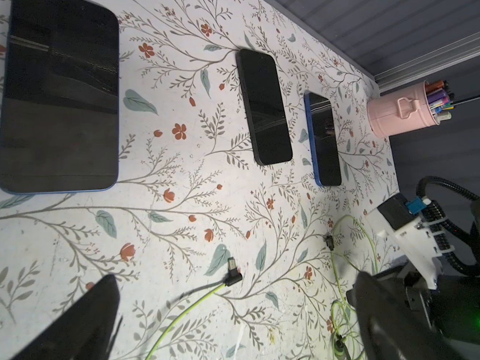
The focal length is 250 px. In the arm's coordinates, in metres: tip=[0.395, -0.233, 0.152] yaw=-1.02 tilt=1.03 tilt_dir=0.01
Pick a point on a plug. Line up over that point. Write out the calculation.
Plug: at (233, 277)
Where the gripper would land: (121, 264)
Offset right in the picture ≈ 0.109 m
Offset up in the picture ≈ -0.016 m
Picture right, in the arm's axes = (cos(yaw), sin(yaw)) = (cos(-1.02), sin(-1.02)) = (0.523, -0.852)
Picture up, in the arm's axes = (-sin(yaw), cos(yaw)) = (0.852, 0.523)
Move = offset right × picture right + offset up × picture up = 0.109 × (0.523, -0.852) + (-0.016) × (0.852, 0.523) = (0.043, -0.101) m
Target = tip + move = (0.395, -0.233) + (0.043, -0.101) = (0.438, -0.334) m
Length of the move = √(0.043² + (-0.101)²) = 0.110 m
Lined up already (within 0.02 m)? 0.110 ≥ 0.02, so no
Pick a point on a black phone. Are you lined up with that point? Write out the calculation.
Black phone: at (272, 148)
Where the gripper would land: (121, 264)
Offset right in the picture ≈ 0.170 m
Offset up in the picture ≈ 0.122 m
Picture right, in the arm's axes = (cos(yaw), sin(yaw)) = (cos(-1.02), sin(-1.02)) = (0.523, -0.852)
Picture up, in the arm's axes = (-sin(yaw), cos(yaw)) = (0.852, 0.523)
Move = offset right × picture right + offset up × picture up = 0.170 × (0.523, -0.852) + 0.122 × (0.852, 0.523) = (0.193, -0.081) m
Target = tip + move = (0.395, -0.233) + (0.193, -0.081) = (0.588, -0.314) m
Length of the move = √(0.193² + (-0.081)²) = 0.209 m
Lined up (within 0.02 m)? 0.209 ≥ 0.02, so no
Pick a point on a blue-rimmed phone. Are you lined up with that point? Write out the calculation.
Blue-rimmed phone: at (319, 107)
Where the gripper would land: (121, 264)
Offset right in the picture ≈ 0.287 m
Offset up in the picture ≈ 0.217 m
Picture right, in the arm's axes = (cos(yaw), sin(yaw)) = (cos(-1.02), sin(-1.02)) = (0.523, -0.852)
Picture up, in the arm's axes = (-sin(yaw), cos(yaw)) = (0.852, 0.523)
Move = offset right × picture right + offset up × picture up = 0.287 × (0.523, -0.852) + 0.217 × (0.852, 0.523) = (0.335, -0.131) m
Target = tip + move = (0.395, -0.233) + (0.335, -0.131) = (0.730, -0.364) m
Length of the move = √(0.335² + (-0.131)²) = 0.360 m
Lined up (within 0.02 m)? 0.360 ≥ 0.02, so no
